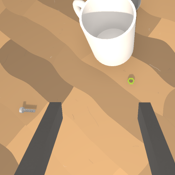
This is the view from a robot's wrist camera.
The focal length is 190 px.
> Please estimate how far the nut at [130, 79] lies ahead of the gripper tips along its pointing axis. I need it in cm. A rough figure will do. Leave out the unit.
19
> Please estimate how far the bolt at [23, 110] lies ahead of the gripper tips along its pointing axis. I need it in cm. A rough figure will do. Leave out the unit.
17
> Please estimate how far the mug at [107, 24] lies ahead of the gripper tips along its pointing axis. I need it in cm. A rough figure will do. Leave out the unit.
24
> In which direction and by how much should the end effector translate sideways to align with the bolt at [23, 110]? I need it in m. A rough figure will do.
left: 0.13
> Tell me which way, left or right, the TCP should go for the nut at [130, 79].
right
